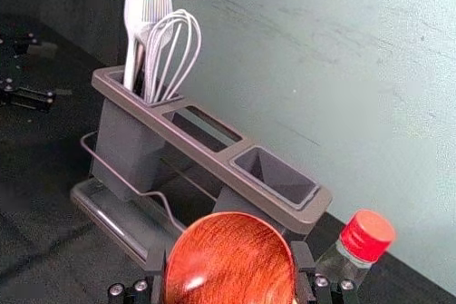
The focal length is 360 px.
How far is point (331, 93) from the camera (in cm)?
80.1
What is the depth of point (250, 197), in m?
0.264
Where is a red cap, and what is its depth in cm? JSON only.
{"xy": [368, 235], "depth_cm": 24.0}
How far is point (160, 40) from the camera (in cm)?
32.8
